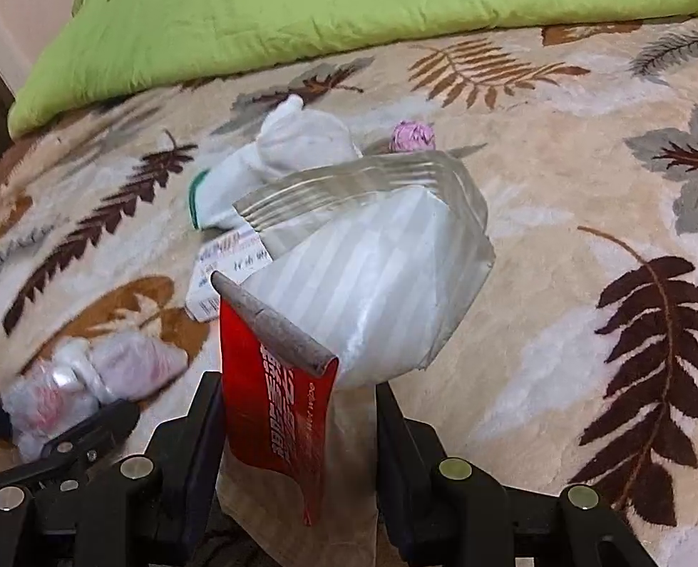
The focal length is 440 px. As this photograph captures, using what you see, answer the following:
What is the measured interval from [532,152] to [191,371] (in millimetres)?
229

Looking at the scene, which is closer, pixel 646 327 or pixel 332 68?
pixel 646 327

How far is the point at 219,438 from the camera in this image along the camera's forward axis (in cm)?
9.9

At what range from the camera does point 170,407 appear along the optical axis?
0.185 m

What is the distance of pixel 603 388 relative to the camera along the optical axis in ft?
0.461

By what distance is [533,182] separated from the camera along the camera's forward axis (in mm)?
227

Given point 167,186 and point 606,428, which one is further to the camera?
point 167,186

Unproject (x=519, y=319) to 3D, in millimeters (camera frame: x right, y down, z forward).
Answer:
(71, 15, 173)

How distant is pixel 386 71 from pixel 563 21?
0.208 metres

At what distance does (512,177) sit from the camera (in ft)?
0.767

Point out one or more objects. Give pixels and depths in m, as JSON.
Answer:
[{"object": "red-and-white packet", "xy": [271, 409], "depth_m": 0.097}, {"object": "bag", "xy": [90, 376], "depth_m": 0.170}]

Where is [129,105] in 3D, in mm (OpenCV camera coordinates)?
(-293, -243, 506)

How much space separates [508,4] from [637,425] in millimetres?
407

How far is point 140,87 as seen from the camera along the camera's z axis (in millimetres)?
510

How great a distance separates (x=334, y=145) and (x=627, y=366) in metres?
0.184

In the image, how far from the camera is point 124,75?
1.633ft

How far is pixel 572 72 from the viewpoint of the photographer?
0.966 ft

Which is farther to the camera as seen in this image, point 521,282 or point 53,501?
point 521,282
